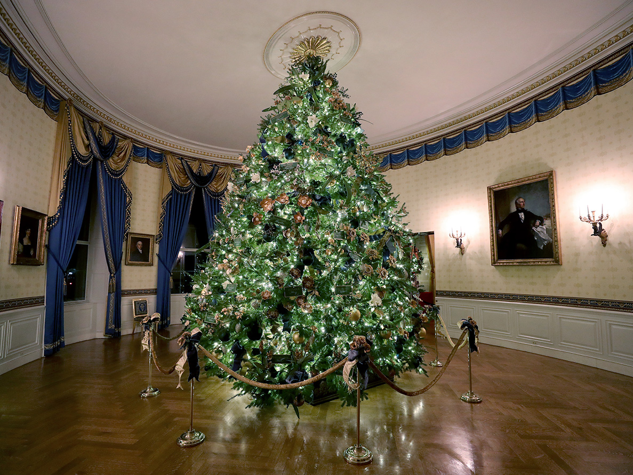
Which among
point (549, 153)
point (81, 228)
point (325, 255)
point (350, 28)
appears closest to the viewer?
point (325, 255)

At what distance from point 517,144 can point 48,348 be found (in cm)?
895

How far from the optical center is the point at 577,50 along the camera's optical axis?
202 inches

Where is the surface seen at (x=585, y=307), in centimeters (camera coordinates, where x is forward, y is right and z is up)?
(510, 414, -108)

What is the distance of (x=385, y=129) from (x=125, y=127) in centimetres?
595

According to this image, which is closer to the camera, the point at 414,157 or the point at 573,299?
the point at 573,299

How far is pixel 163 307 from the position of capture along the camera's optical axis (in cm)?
798

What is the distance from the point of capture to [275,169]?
3677mm

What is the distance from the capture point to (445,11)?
4.37 m

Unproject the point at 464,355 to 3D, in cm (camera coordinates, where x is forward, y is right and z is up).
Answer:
(558, 250, -198)

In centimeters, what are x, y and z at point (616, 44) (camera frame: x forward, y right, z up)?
(480, 435, 279)

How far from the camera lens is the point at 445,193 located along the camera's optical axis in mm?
7453

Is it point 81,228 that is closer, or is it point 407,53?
point 407,53

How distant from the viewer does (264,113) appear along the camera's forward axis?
744 centimetres

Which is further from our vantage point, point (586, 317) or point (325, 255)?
point (586, 317)

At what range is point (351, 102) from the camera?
6.65 meters

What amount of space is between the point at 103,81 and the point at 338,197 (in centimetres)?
516

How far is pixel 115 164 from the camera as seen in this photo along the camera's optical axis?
279 inches

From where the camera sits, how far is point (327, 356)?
11.1 feet

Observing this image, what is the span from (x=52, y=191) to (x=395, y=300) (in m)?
5.81

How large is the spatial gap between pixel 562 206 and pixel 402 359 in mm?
4033

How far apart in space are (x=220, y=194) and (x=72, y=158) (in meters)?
3.61

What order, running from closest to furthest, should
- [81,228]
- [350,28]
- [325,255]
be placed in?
[325,255] → [350,28] → [81,228]
